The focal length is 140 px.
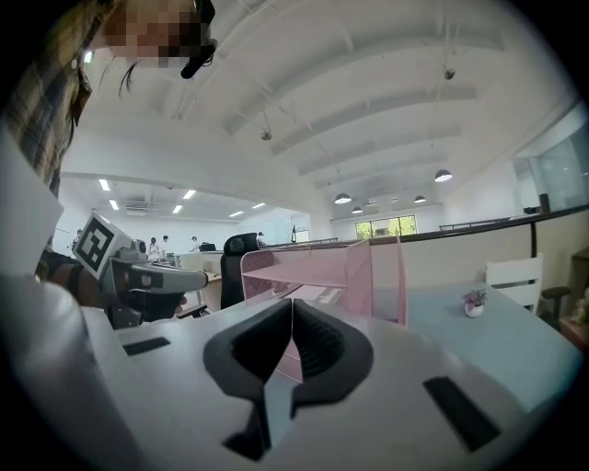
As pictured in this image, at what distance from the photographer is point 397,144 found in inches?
113.43

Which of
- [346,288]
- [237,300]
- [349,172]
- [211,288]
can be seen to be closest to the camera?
[346,288]

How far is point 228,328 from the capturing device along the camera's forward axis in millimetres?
61

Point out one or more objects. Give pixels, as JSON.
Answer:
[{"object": "organizer", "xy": [369, 277]}]

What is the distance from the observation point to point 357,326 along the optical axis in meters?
0.064

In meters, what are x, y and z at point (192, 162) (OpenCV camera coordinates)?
(-1.969, -1.333, 2.144)

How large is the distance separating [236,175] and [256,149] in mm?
934

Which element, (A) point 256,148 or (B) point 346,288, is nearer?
(B) point 346,288

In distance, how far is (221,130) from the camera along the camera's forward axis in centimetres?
242.3

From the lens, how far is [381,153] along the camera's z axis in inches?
132.52

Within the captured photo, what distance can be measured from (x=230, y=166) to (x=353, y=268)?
3348mm

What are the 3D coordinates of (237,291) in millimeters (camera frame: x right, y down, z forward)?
(-444, 461, 980)

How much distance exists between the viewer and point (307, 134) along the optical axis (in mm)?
2997

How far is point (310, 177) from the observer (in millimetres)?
4628

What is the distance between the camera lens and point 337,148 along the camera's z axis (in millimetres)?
3502

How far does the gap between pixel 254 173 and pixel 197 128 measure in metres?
1.662

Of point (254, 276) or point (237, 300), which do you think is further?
point (237, 300)

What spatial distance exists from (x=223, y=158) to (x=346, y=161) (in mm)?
3460
